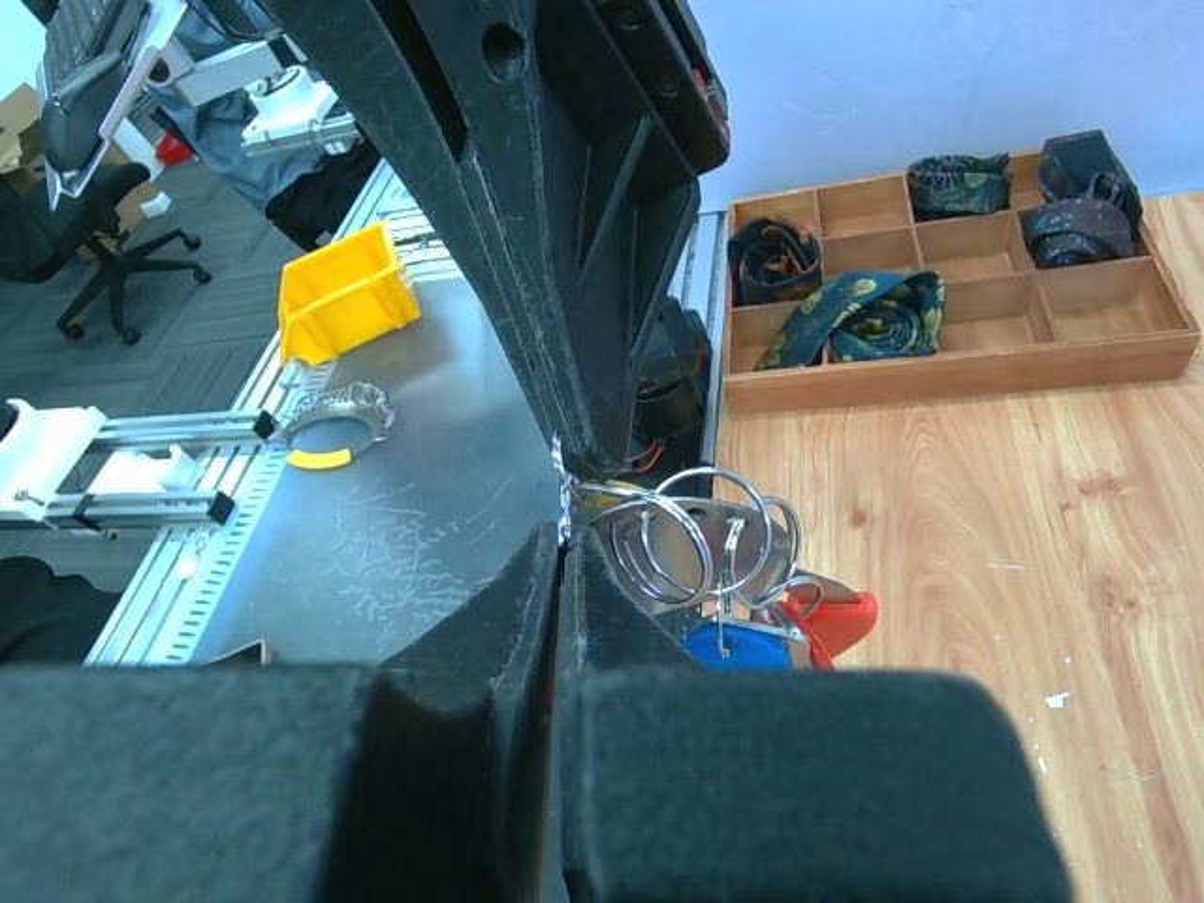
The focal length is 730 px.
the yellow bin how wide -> Approx. 0.161 m
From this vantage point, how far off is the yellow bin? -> Approx. 0.827 m
